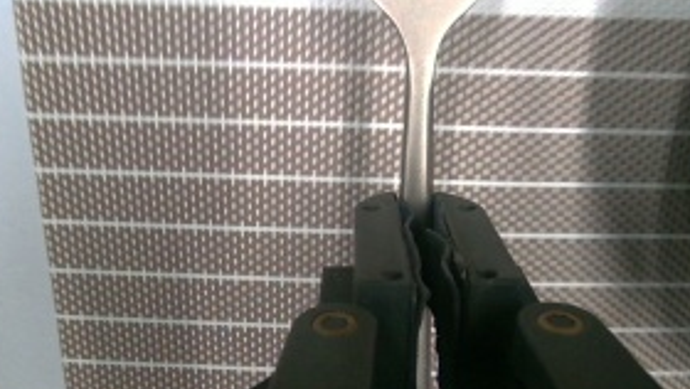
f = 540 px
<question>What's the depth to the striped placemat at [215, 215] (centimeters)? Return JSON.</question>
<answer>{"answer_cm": 13.0}</answer>
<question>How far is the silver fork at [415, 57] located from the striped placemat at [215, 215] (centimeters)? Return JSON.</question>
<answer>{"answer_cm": 6.4}</answer>
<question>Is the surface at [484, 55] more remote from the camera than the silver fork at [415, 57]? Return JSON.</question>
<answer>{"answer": true}</answer>
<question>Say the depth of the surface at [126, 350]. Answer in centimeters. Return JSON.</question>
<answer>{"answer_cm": 14.1}</answer>
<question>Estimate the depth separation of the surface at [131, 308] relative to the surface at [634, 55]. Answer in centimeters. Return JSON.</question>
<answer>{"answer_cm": 2.0}</answer>
